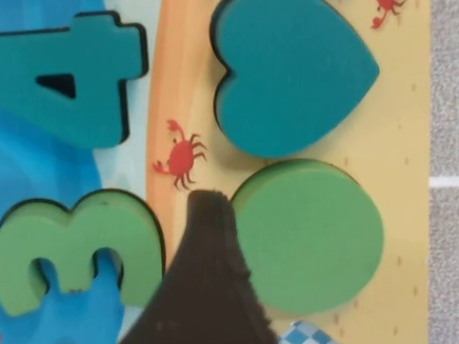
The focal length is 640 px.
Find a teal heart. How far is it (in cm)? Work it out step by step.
Position in the image: (288, 72)
Opposite edges: (216, 8), (334, 126)
Size in pixels = sqrt((334 - 216)^2 + (126 - 8)^2) = 167 px
True size: about 3.6 cm
Distance from the camera = focal length * true size / size in pixels = 640 * 3.6 / 167 = 13.8 cm
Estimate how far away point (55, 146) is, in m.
0.14
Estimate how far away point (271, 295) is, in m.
0.14
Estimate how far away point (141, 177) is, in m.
0.14
